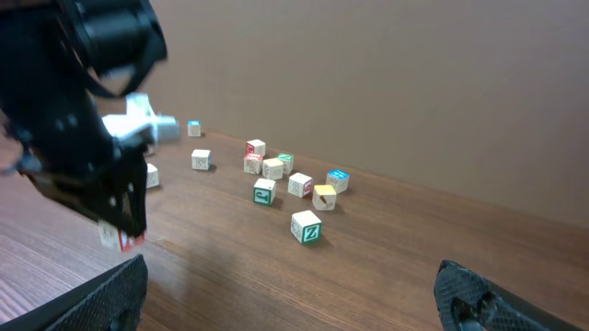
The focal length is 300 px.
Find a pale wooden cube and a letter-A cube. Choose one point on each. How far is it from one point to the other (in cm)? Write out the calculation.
Pale wooden cube: pixel (299, 180), depth ≈ 50.3 cm
Letter-A cube: pixel (264, 188), depth ≈ 47.1 cm
Offset across the image ≈ 5.7 cm
Depth offset = 50.3 - 47.1 = 3.2 cm
Distance = sqrt(offset across the image^2 + depth offset^2) = sqrt(5.7^2 + 3.2^2) = 6.5 cm
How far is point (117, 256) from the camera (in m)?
0.35
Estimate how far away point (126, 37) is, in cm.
22.8
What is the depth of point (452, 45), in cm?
49.8
